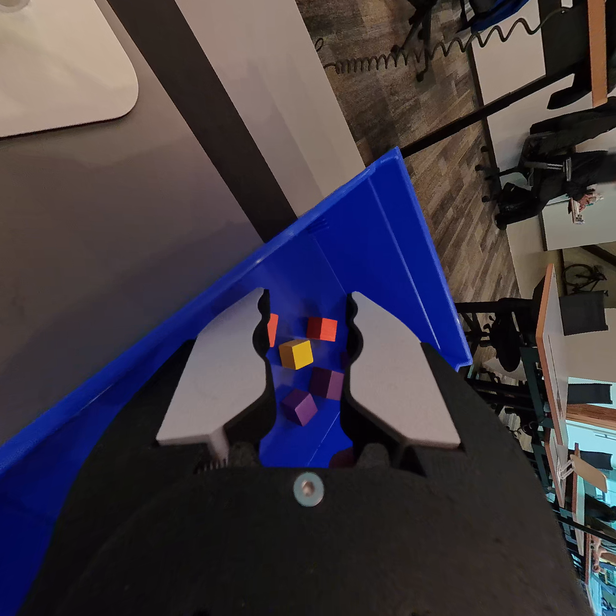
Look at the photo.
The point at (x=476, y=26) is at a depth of 190.1 cm.
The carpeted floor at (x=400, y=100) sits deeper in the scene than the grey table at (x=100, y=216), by 182.0 cm.
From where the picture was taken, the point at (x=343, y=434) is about 25.3 cm away.
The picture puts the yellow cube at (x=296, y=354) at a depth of 21.3 cm.
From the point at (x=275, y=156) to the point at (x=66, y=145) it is 14.6 cm.
